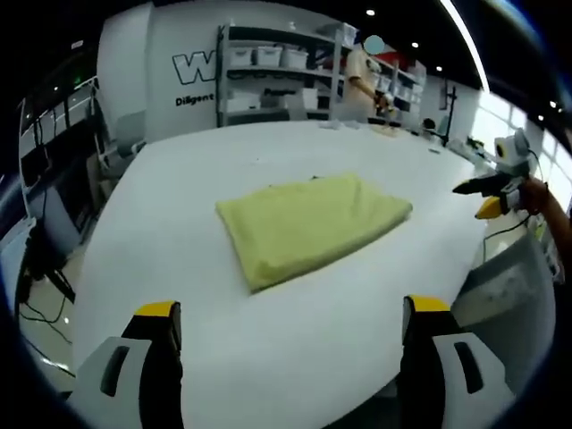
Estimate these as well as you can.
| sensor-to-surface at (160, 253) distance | 251 mm |
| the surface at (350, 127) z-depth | 1167 mm |
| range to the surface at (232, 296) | 213 mm |
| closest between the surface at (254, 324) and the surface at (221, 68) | the surface at (254, 324) |
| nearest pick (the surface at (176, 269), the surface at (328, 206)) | the surface at (176, 269) |
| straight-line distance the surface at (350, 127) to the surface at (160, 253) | 1293 mm |
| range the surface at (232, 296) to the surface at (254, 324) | 47 mm |
